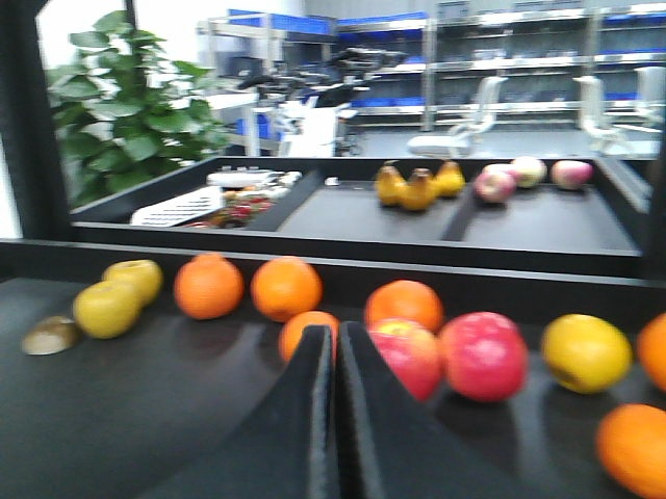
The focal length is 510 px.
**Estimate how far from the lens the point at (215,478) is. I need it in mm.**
61 mm

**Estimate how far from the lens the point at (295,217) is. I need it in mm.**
1237 mm

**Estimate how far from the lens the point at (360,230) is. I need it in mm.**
1117 mm

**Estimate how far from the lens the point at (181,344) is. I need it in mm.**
706 mm

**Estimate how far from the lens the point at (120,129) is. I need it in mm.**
2289 mm

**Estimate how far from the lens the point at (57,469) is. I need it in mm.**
490 mm

